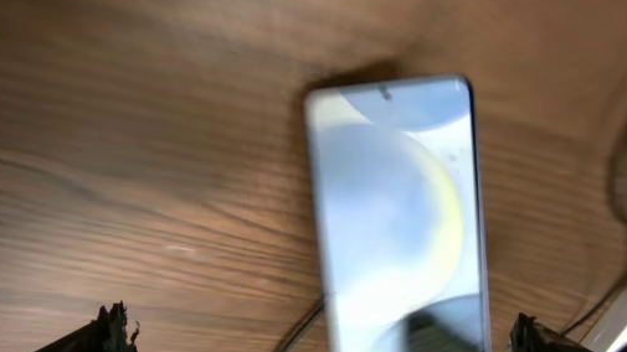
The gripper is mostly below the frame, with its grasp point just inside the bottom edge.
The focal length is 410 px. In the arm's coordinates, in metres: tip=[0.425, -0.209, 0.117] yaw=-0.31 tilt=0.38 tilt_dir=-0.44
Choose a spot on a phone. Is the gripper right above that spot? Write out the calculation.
Phone: pixel (390, 128)
Going straight down, the gripper lands at: (226, 149)
Error right in the image ≈ 0.066 m
Error up in the image ≈ 0.017 m
Image right, in the arm's axes = (cos(yaw), sin(yaw)) = (cos(-0.31), sin(-0.31)) = (0.952, -0.305)
Image up, in the arm's axes = (-sin(yaw), cos(yaw)) = (0.305, 0.952)
Move = error right × image right + error up × image up = 0.066 × (0.952, -0.305) + 0.017 × (0.305, 0.952) = (0.068, -0.004) m
Goal = tip + move = (0.425, -0.209) + (0.068, -0.004) = (0.493, -0.213) m
Length of the move = √(0.068² + (-0.004)²) = 0.068 m
Lined up (within 0.02 m)? 0.068 ≥ 0.02, so no
